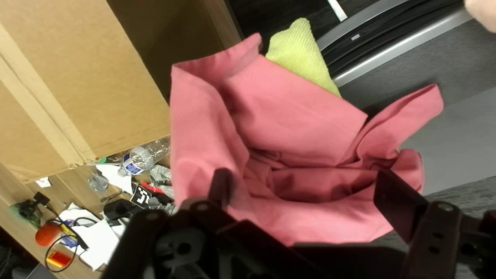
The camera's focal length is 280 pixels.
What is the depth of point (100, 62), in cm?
33.6
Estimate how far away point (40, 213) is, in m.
1.00
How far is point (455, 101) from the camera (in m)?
0.20
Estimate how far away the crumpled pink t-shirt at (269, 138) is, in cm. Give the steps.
True span ≈ 17.7 cm
Endpoints: (170, 110), (424, 183)
Span in the image = √((424 - 170)² + (183 - 110)²) = 264 px
Distance from the camera = focal length × true span / span in the image = 280 × 17.7 / 264 = 18.8 cm
